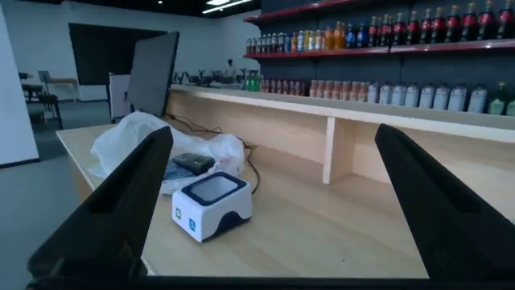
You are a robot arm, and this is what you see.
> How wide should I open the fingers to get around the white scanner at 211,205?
14.1 centimeters.
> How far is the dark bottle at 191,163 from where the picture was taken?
65.7 centimeters.
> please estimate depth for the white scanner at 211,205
40.9 centimeters.
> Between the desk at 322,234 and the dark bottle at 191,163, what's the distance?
36.5 centimeters.
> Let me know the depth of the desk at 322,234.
43.5 centimeters.
